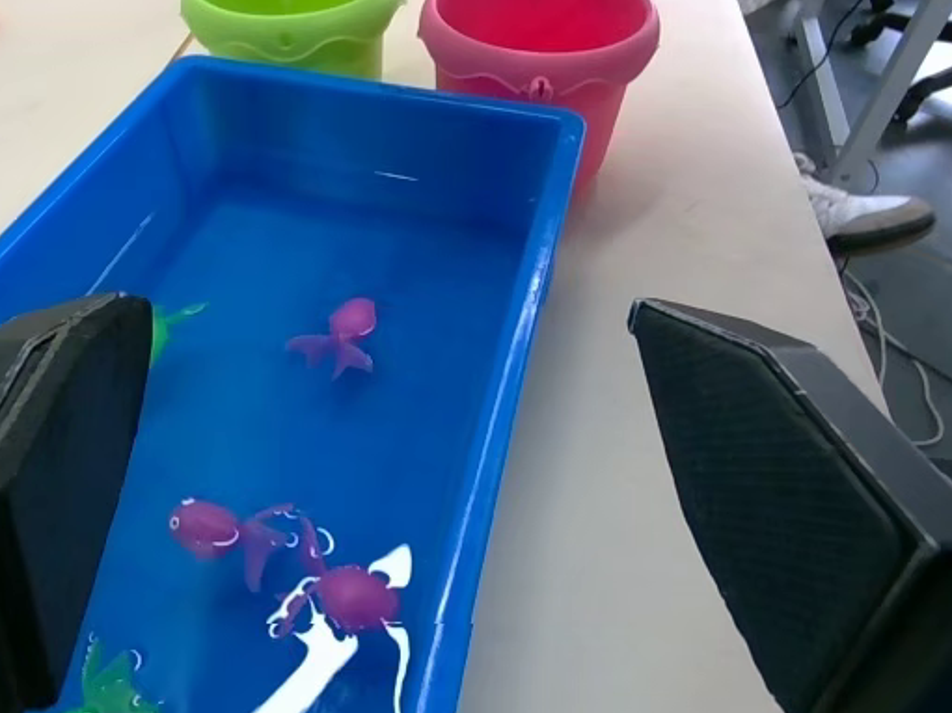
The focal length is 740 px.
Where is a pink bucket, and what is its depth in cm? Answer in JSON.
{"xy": [557, 32], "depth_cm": 41.4}
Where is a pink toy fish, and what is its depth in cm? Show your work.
Position in the image: (207, 529)
Edges: (178, 541), (280, 548)
Size in the image = √((280 − 178)² + (548 − 541)²) = 102 px
Real size ≈ 3.3 cm
Depth = focal length × real size / size in the image = 740 × 3.3 / 102 = 23.9 cm
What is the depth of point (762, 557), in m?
0.07
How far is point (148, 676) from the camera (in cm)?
21.4
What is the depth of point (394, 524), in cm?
24.3
